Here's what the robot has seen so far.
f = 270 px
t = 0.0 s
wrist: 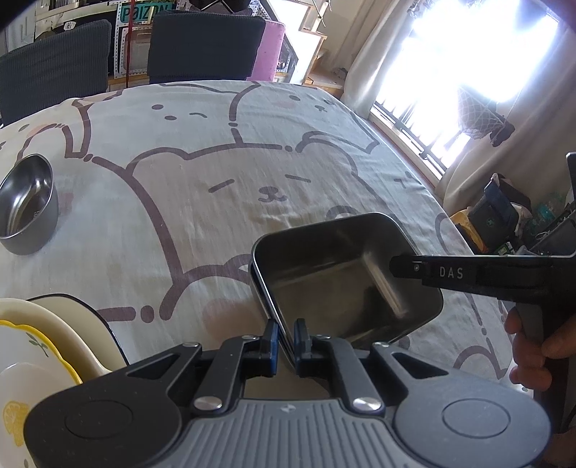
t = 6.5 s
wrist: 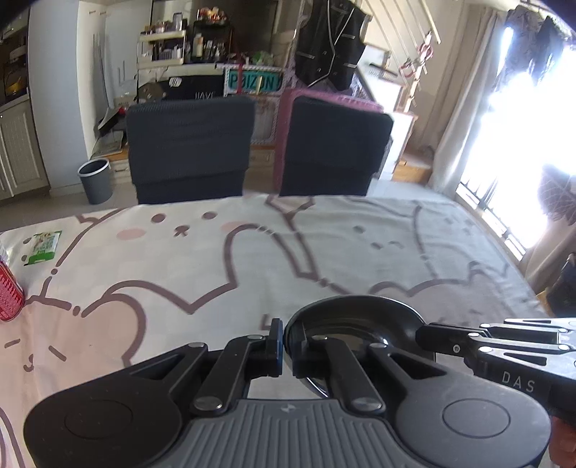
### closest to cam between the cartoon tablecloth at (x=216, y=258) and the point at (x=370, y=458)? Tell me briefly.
The point at (x=370, y=458).

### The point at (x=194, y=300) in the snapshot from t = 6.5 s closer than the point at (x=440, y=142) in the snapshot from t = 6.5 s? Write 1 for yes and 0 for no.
1

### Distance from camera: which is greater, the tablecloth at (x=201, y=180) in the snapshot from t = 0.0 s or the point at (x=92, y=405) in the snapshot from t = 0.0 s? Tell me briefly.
The tablecloth at (x=201, y=180) in the snapshot from t = 0.0 s, I'd say.

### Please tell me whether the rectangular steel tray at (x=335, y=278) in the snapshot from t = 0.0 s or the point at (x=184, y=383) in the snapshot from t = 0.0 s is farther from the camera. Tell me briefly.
I'd go with the rectangular steel tray at (x=335, y=278) in the snapshot from t = 0.0 s.

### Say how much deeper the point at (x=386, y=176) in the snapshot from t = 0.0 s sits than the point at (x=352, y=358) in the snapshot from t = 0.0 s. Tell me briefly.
Depth difference is 33.2 cm.

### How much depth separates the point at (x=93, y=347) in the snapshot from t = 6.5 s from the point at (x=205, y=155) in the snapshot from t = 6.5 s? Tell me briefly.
Roughly 50.6 cm.

